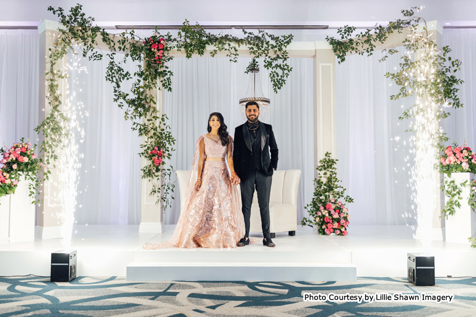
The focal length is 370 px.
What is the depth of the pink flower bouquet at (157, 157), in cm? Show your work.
Edges: (163, 150), (152, 163)
Actual span ≈ 25.1 cm
Apparent span = sqrt((163 - 152)^2 + (163 - 150)^2) = 17 px
Distance = focal length * actual span / apparent span = 370 * 25.1 / 17 = 546.3 cm
